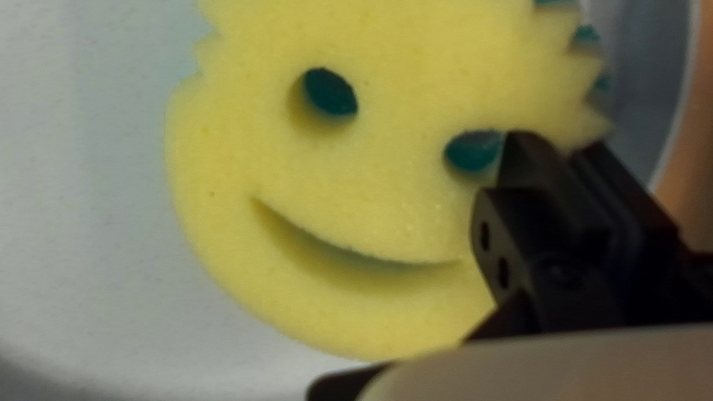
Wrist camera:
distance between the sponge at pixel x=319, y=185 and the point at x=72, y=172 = 3.2 inches
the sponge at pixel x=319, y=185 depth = 6.4 inches
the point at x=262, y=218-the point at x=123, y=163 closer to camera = the point at x=262, y=218
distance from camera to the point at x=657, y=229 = 4.9 inches
